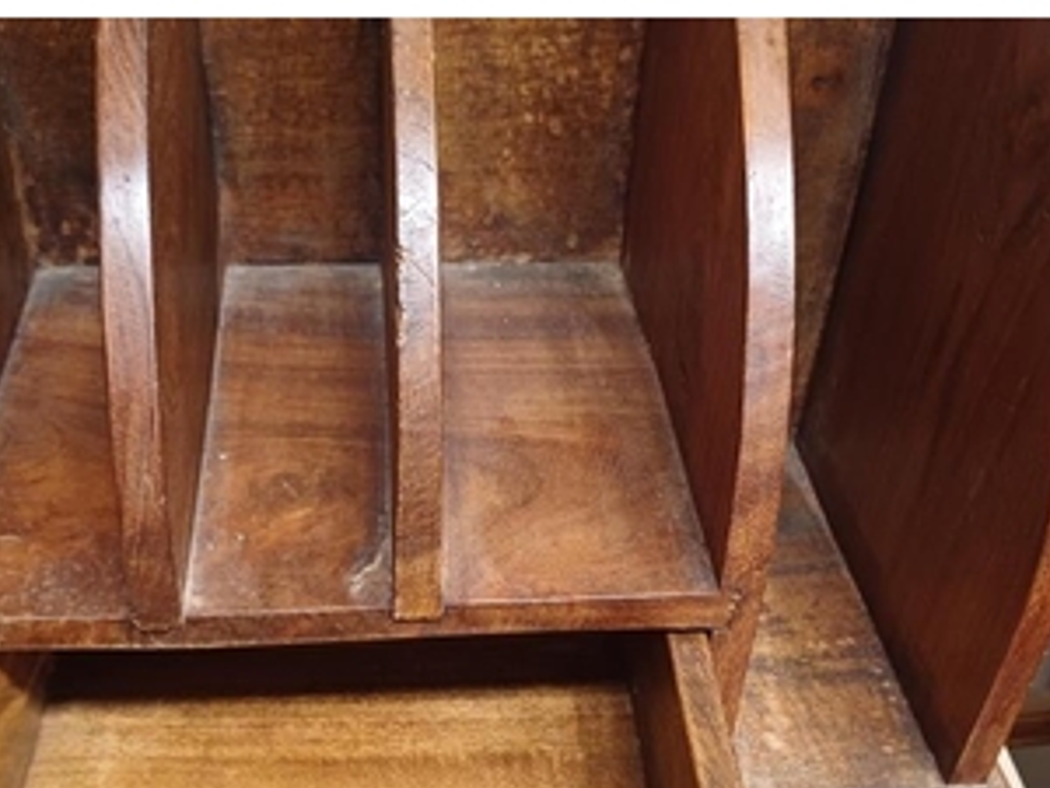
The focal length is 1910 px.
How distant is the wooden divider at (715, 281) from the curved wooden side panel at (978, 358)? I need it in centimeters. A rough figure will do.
roughly 10cm
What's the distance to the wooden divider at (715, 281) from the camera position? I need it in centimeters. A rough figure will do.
roughly 55cm
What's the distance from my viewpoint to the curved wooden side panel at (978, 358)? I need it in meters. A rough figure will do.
roughly 0.59m
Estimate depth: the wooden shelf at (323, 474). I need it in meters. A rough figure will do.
roughly 0.57m
